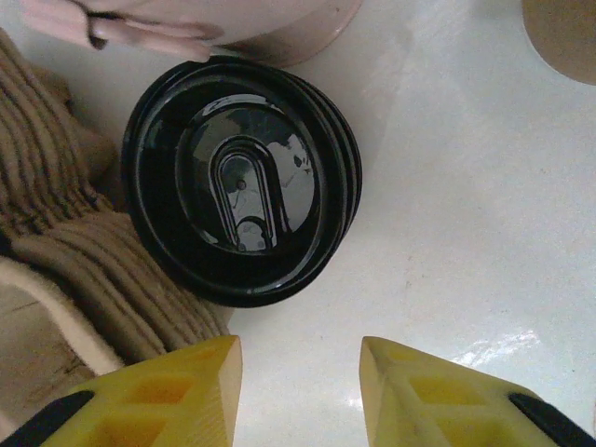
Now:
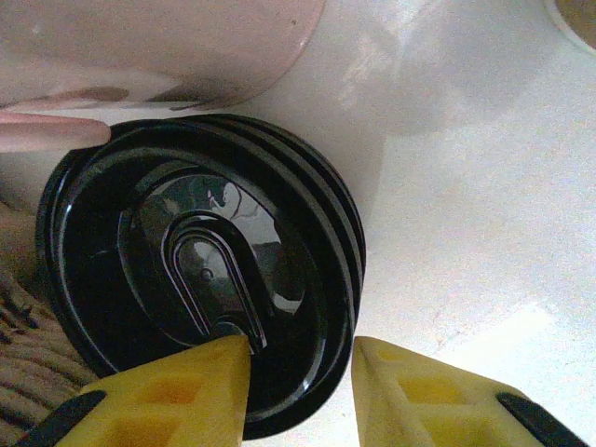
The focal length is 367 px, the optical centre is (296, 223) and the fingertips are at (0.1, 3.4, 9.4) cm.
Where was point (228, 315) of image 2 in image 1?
[251, 217]
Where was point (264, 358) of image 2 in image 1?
[265, 255]
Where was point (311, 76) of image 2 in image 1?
[344, 58]
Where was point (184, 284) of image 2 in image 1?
[222, 187]
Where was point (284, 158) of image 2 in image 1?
[324, 111]
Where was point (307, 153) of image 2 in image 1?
[338, 113]
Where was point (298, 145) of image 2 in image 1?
[332, 105]
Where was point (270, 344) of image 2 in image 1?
[277, 244]
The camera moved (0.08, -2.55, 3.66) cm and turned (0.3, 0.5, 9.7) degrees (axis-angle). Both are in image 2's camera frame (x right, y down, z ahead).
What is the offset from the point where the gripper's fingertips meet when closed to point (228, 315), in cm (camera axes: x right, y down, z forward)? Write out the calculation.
Match in image 1: (251, 217)
Lens distortion: small
Without the rotation = (251, 217) rotated by (-0.3, -0.5, -9.7) degrees = (248, 227)
Shift in y = 227 - 315 = -88 px
Pixels from centre = 227 - 223 = 4 px
Depth = (focal length * move down - pixels from centre * move ahead) / shift = (367 * (-2.55) - 4 * 3.66) / (-88) = (-935.85 - 14.64) / (-88) = -950.49 / (-88) = 10.8 cm
Right of the camera = (x - centre x) * depth / focal length = (228 - 296) * 10.8 / 367 = -2.0 cm
Down from the camera = (y - centre y) * depth / focal length = (315 - 223) * 10.8 / 367 = 2.7 cm
Offset = (right, down, depth) - fingertips = (-2.0, 2.7, 10.8) - (0.1, 3.4, 9.4) = (-2.1, -0.7, 1.4) cm
Between the fingers? no
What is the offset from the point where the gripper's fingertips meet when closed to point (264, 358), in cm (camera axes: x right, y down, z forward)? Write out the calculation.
Match in image 1: (265, 255)
Lens distortion: small
Without the rotation = (265, 255) rotated by (-0.3, -0.5, -9.7) degrees = (268, 262)
Shift in y = 262 - 358 = -96 px
Pixels from centre = 262 - 223 = 39 px
Depth = (focal length * move down - pixels from centre * move ahead) / shift = (367 * (-2.55) - 39 * 3.66) / (-96) = (-935.85 - 142.74) / (-96) = -1078.59 / (-96) = 11.2 cm
Right of the camera = (x - centre x) * depth / focal length = (264 - 296) * 11.2 / 367 = -1.0 cm
Down from the camera = (y - centre y) * depth / focal length = (358 - 223) * 11.2 / 367 = 4.1 cm
Offset = (right, down, depth) - fingertips = (-1.0, 4.1, 11.2) - (0.1, 3.4, 9.4) = (-1.1, 0.7, 1.8) cm
Between the fingers? maybe
